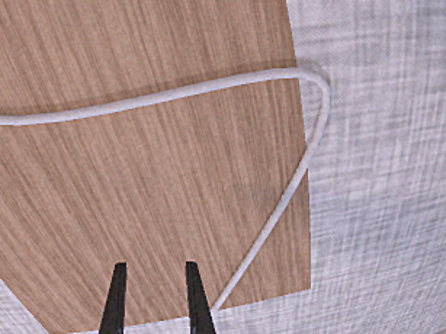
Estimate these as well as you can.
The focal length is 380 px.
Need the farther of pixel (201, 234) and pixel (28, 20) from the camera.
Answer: Depth comparison of pixel (201, 234) and pixel (28, 20): the farther is pixel (201, 234).
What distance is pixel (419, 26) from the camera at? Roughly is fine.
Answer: The distance from the camera to pixel (419, 26) is 20 cm.
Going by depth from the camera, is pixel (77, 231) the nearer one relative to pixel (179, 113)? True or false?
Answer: false
